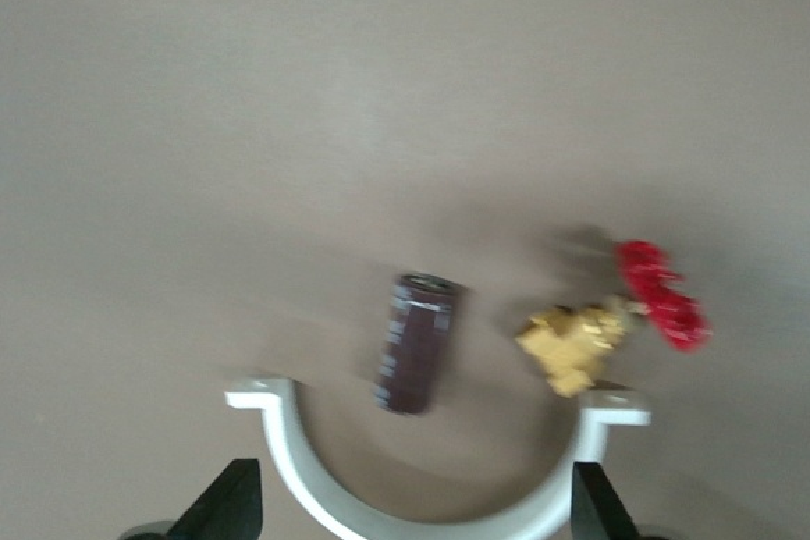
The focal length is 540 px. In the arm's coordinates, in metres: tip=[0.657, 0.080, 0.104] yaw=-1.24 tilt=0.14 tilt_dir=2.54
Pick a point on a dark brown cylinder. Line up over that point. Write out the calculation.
Dark brown cylinder: at (418, 341)
Going straight down, the gripper lands at: (453, 373)
Error right in the picture ≈ -0.014 m
Error up in the picture ≈ 0.023 m
Picture right, in the arm's axes = (cos(yaw), sin(yaw)) = (cos(-1.24), sin(-1.24)) = (0.325, -0.946)
Picture up, in the arm's axes = (-sin(yaw), cos(yaw)) = (0.946, 0.325)
Move = error right · picture right + error up · picture up = -0.014 · (0.325, -0.946) + 0.023 · (0.946, 0.325) = (0.017, 0.021) m
Target = tip + move = (0.657, 0.080) + (0.017, 0.021) = (0.674, 0.101) m
Distance to move = √(0.017² + 0.021²) = 0.027 m
Lined up before the move (within 0.02 m)? 0.027 ≥ 0.02, so no
